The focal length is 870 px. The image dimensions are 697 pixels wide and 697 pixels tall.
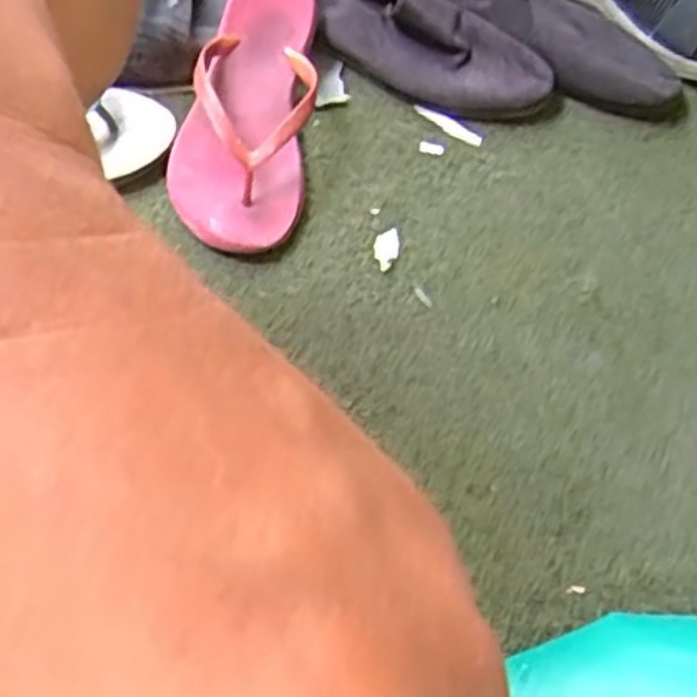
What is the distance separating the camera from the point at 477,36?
0.711m

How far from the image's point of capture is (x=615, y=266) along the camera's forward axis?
63.6cm

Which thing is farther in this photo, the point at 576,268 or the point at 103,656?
the point at 576,268

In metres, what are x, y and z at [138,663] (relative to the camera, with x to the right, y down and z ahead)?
(-0.016, 0.024, 0.066)

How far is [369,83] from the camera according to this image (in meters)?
0.717

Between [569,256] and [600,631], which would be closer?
[600,631]

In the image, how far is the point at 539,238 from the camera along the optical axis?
2.108ft

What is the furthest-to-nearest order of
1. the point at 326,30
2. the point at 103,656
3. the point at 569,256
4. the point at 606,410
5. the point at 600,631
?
the point at 326,30
the point at 569,256
the point at 606,410
the point at 600,631
the point at 103,656

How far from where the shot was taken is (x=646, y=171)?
697 mm

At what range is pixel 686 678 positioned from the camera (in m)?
0.435

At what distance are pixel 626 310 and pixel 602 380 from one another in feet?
0.209

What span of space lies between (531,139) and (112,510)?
66.0 centimetres

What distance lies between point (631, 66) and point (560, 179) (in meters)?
0.139

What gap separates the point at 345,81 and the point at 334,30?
0.136 feet

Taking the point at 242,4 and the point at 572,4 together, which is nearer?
the point at 242,4

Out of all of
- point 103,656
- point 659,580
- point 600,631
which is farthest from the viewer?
point 659,580

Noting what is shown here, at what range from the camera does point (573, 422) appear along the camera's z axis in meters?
0.563

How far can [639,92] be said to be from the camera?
71.8cm

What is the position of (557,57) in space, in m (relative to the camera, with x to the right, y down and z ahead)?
(0.164, -0.232, 0.712)

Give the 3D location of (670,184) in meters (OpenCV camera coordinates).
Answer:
(0.244, -0.125, 0.694)

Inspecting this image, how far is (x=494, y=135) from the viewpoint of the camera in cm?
69.4

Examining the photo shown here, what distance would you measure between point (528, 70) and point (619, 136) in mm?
89

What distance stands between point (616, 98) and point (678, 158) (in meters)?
0.068
